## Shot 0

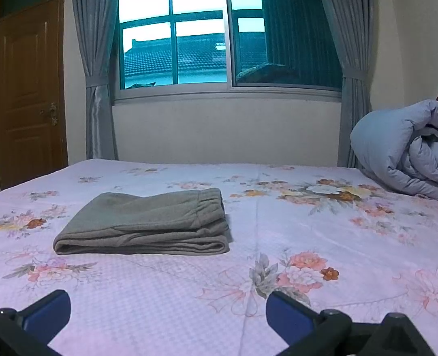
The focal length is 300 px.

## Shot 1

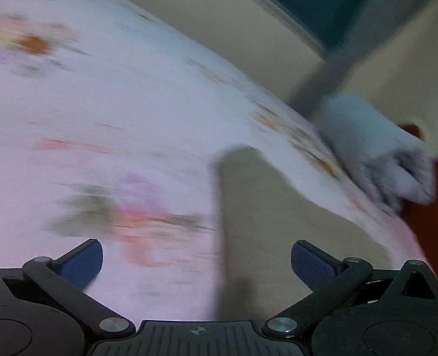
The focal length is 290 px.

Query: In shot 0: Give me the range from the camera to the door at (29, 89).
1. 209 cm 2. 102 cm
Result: 1
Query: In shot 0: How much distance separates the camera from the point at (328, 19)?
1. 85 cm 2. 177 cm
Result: 2
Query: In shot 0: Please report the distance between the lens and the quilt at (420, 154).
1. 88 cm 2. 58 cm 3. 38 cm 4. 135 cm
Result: 1
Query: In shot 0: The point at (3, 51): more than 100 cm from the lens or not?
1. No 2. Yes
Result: 2
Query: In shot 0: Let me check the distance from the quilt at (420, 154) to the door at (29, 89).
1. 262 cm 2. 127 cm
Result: 1
